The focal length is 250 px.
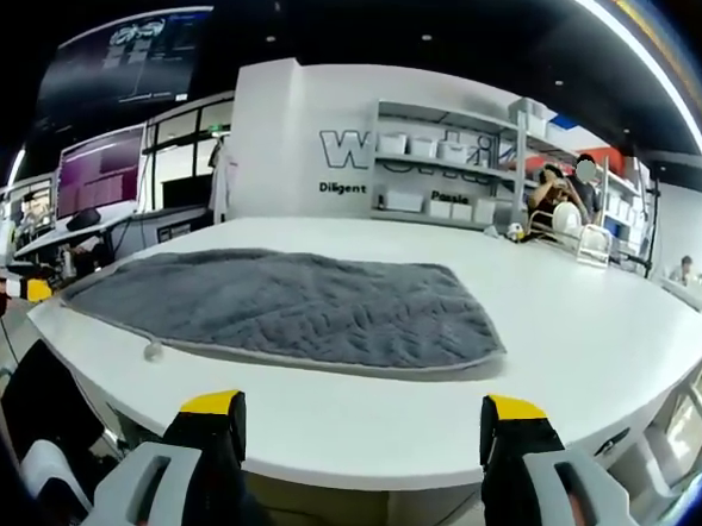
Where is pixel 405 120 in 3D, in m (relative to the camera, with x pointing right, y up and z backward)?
(0.622, 1.681, -2.573)

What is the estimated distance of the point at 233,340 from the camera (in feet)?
0.71

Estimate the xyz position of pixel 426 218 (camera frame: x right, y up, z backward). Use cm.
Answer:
(76.2, 46.4, -247.8)

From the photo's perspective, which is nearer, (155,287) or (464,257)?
(155,287)

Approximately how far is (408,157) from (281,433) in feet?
8.20

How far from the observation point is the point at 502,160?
258.8 cm

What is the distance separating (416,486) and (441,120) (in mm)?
3077

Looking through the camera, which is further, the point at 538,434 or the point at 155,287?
the point at 155,287

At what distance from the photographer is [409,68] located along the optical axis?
7.842 ft

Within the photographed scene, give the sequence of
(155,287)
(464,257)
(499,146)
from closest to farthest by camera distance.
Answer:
(155,287) < (464,257) < (499,146)

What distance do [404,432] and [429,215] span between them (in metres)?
2.54

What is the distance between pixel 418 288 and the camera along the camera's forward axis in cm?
36.0

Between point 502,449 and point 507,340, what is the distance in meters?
0.23

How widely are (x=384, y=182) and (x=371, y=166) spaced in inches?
26.28

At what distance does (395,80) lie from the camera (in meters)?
2.46

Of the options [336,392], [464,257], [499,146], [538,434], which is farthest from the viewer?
[499,146]

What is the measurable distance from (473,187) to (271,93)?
8.814 feet

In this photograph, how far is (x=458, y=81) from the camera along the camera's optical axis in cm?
237.5

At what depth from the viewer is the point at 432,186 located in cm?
278.7

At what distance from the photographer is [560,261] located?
728 millimetres

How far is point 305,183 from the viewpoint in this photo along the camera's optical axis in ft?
9.43

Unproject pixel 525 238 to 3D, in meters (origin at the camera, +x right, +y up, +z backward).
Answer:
(0.841, 0.136, -1.015)
